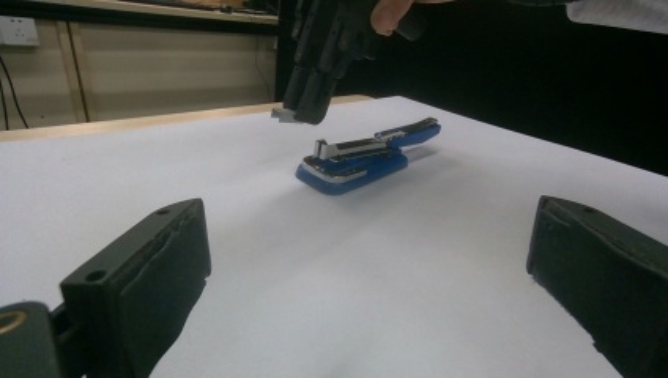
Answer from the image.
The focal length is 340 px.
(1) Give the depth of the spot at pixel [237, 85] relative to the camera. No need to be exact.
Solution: 1.84m
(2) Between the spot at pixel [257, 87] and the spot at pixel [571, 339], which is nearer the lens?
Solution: the spot at pixel [571, 339]
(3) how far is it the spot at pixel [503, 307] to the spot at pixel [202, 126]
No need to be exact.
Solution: 0.36m
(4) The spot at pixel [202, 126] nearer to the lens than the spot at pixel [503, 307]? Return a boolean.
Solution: false
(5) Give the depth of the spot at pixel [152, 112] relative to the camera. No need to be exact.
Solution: 1.60m
